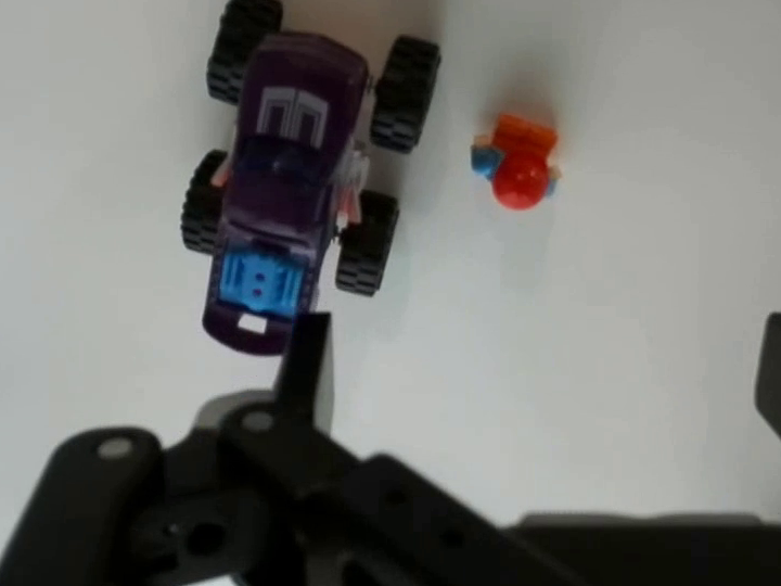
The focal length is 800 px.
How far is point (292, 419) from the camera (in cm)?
11.7
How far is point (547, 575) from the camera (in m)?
0.076
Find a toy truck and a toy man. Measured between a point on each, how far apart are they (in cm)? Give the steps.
Toy truck: pixel (286, 179), depth ≈ 17.9 cm
Toy man: pixel (521, 165), depth ≈ 20.9 cm
Gap in the image plane ≈ 5.8 cm
Depth gap = 20.9 − 17.9 = 3.0 cm
Distance = √(gap in the image plane² + depth gap²) = √(5.8² + 3.0²) = 6.5 cm
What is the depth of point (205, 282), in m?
0.243
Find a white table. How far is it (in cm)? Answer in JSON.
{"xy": [743, 49], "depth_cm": 20.2}
